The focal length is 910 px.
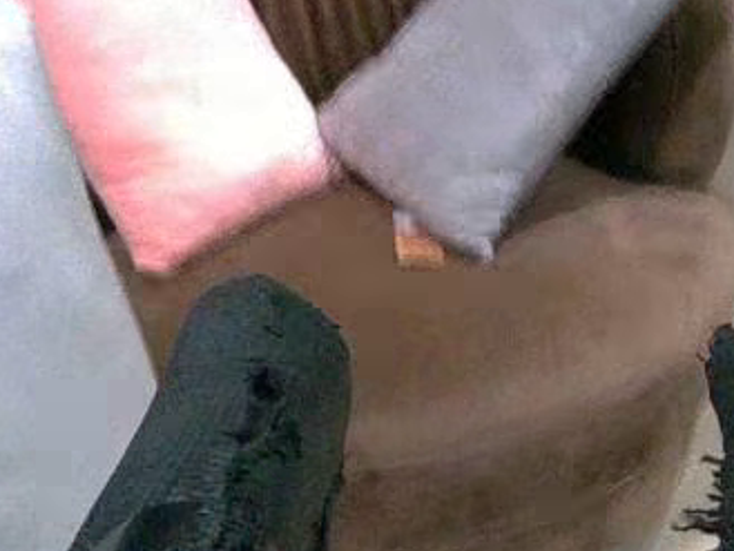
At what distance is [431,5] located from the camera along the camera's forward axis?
909 mm

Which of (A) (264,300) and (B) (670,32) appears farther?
(B) (670,32)

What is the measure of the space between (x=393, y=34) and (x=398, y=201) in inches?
11.69

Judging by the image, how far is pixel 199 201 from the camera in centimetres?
87.6

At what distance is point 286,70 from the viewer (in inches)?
39.26

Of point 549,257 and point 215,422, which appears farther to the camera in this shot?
point 549,257

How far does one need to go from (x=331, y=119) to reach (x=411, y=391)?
0.334m

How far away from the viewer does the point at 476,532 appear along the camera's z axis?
76.7cm

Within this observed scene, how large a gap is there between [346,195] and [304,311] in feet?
2.823

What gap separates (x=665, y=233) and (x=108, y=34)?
55.9cm

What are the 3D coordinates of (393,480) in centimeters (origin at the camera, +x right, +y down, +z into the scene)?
(2.2, 16.0, 71.3)

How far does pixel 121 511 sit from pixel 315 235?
836 mm

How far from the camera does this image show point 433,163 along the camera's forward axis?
833 millimetres

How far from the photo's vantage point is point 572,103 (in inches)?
31.88

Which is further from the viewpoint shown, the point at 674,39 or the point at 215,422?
the point at 674,39

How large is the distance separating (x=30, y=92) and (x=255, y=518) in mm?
341

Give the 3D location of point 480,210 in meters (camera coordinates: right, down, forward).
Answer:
(0.103, -0.058, 0.814)

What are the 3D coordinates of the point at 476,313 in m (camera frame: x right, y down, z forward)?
(0.096, 0.033, 0.788)

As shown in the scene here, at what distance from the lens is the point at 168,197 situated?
34.05 inches

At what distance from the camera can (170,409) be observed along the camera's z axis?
73 millimetres

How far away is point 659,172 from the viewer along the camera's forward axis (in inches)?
36.87
